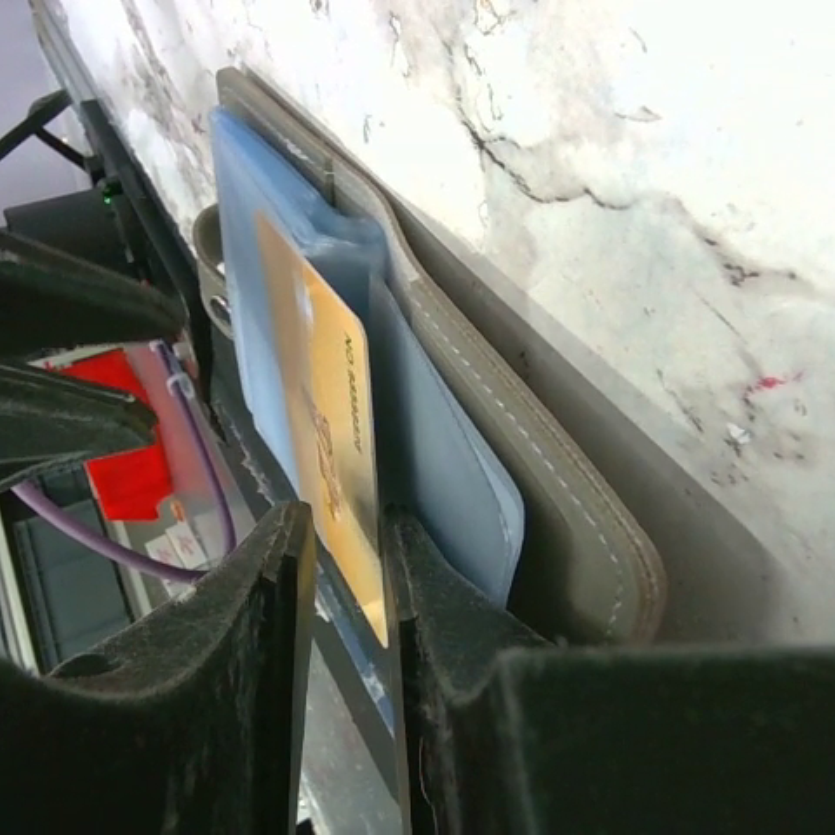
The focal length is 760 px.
What's the along-axis gap between the gripper tips and the gold card near (315, 322) (centimetres)?
Answer:
The axial distance from the jaws to the gold card near (315, 322) is 2.6 cm.
How far should the hand move laterally to line up with the gold card near (315, 322) (centimetres)?
Answer:
The horizontal offset in the image from the tool tip to the gold card near (315, 322) is 0.6 cm left.
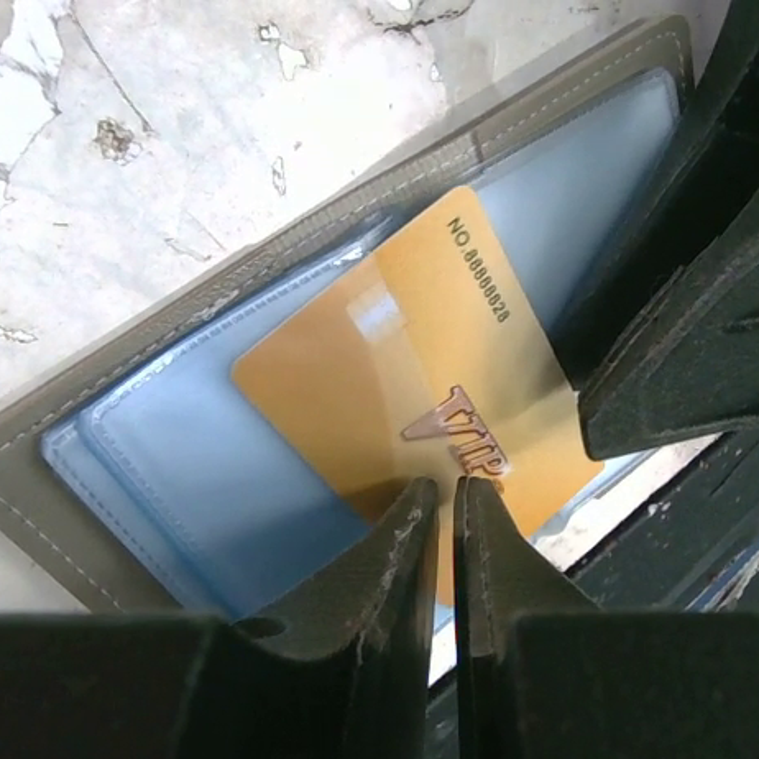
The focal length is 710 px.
What's the along-axis gap between the gripper tips and the gold-tan card near (408, 385) (centimetres)?
Answer:
The axial distance from the jaws to the gold-tan card near (408, 385) is 1.1 cm.
How far should the hand move laterally to line up with the gold-tan card near (408, 385) (centimetres)?
Answer:
The horizontal offset in the image from the tool tip to the gold-tan card near (408, 385) is 0.8 cm left.
